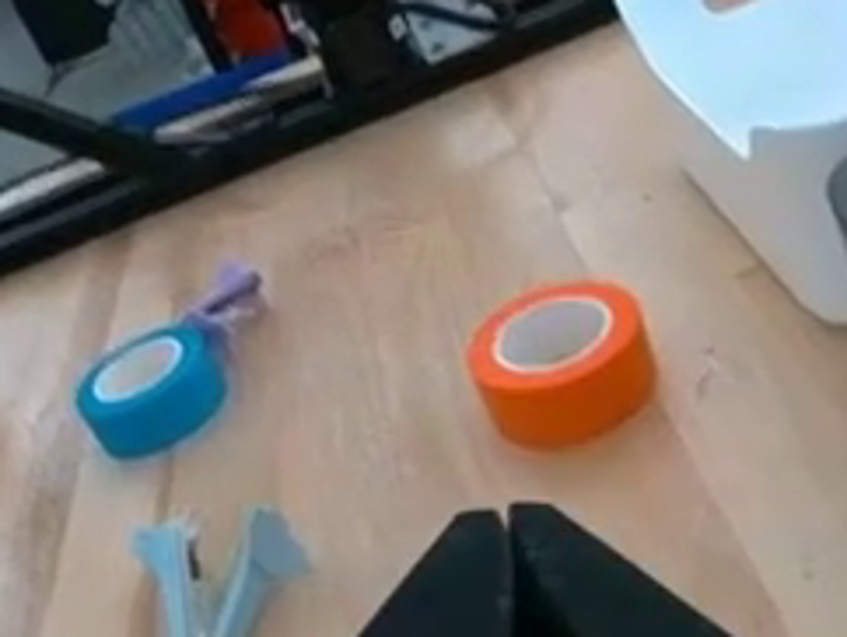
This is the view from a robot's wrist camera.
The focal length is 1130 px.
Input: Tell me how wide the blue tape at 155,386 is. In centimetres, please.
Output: 6.1cm
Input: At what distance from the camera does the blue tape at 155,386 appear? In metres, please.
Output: 0.477m
